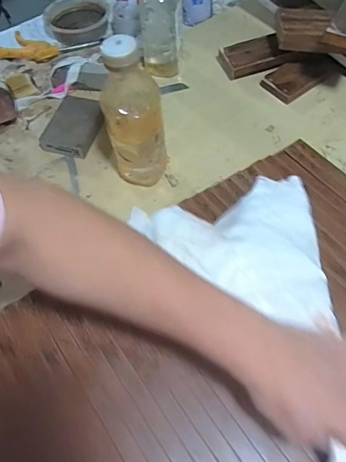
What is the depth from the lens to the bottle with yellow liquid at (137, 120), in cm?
50.9
